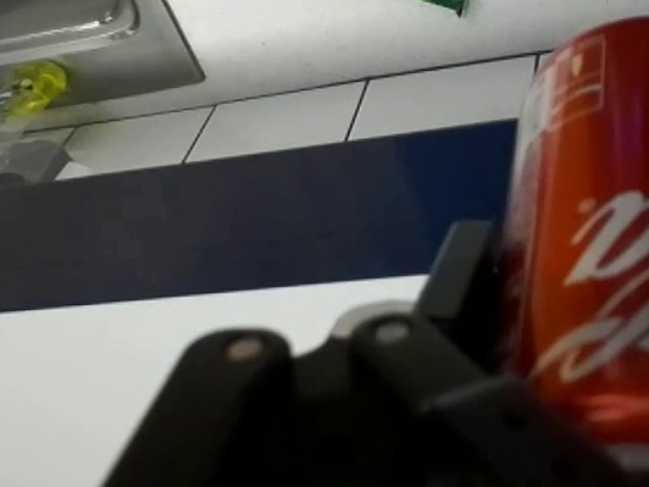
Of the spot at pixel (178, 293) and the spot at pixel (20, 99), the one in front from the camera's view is the spot at pixel (178, 293).
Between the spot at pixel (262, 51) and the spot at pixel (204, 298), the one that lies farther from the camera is the spot at pixel (262, 51).
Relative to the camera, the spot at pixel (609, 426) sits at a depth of 117 millimetres.
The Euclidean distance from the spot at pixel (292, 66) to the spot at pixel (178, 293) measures 771 millimetres.
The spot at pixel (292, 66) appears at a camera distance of 1042 millimetres.
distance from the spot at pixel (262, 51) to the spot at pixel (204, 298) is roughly 775 millimetres
